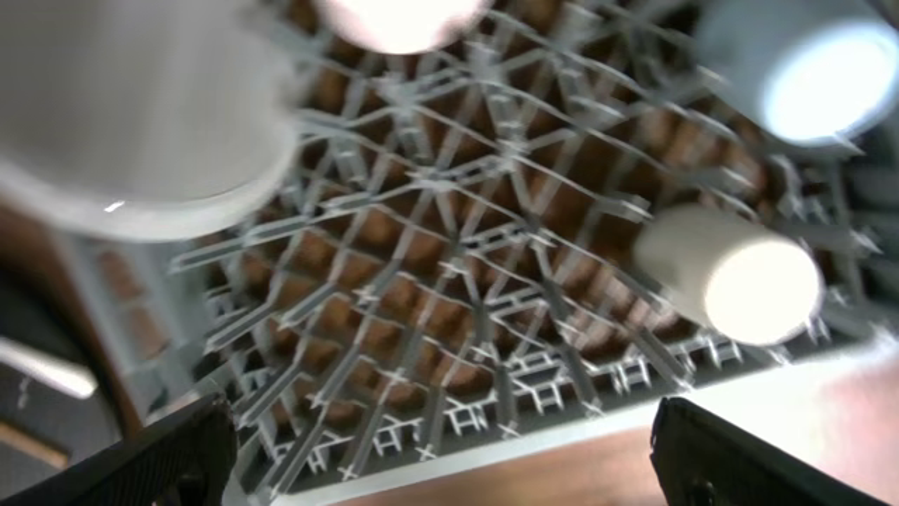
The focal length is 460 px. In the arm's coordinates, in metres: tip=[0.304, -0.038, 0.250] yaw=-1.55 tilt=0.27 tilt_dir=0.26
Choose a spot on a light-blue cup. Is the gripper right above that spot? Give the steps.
Light-blue cup: pixel (815, 63)
Spot straight below the gripper: (469, 247)
Gap right in the picture ≈ 0.158 m
Gap up in the picture ≈ 0.102 m
Picture right, in the arm's axes = (cos(yaw), sin(yaw)) = (cos(-1.55), sin(-1.55)) = (0.021, -1.000)
Picture up, in the arm's axes = (-sin(yaw), cos(yaw)) = (1.000, 0.021)
Move = gap right * picture right + gap up * picture up = 0.158 * (0.021, -1.000) + 0.102 * (1.000, 0.021) = (0.105, -0.156) m
Goal = tip + move = (0.304, -0.038) + (0.105, -0.156) = (0.409, -0.194) m
Length of the move = sqrt(0.105^2 + (-0.156)^2) = 0.188 m
Lined up (within 0.02 m)? 0.188 >= 0.02, so no
